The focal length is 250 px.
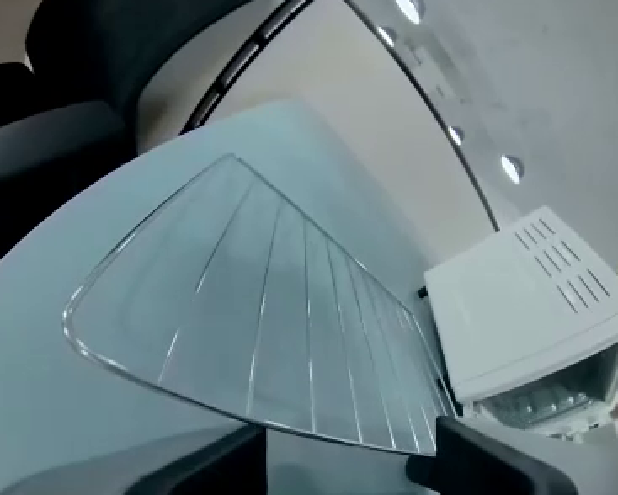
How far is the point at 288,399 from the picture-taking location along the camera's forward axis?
128mm

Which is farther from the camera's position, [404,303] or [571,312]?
[404,303]

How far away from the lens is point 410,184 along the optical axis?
28.05 inches

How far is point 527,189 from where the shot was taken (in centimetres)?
400.6

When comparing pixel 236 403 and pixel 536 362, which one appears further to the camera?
pixel 536 362

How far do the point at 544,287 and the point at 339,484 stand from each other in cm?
32.4

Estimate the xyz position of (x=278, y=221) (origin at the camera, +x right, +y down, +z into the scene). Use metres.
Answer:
(-0.027, -0.024, 0.234)

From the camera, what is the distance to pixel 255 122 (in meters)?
0.325

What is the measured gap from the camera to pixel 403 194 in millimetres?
734

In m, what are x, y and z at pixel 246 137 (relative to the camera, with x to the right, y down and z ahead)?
(-0.070, -0.123, 0.282)

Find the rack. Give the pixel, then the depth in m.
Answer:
(258,315), 0.153 m

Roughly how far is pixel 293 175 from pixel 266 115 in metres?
0.129

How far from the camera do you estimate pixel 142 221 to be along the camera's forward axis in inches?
5.12

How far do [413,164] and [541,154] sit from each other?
4990 mm

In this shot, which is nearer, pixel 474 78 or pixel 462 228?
pixel 462 228

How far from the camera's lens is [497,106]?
12.952ft

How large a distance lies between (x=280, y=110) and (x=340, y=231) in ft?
0.859

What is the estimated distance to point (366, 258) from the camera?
0.336 meters
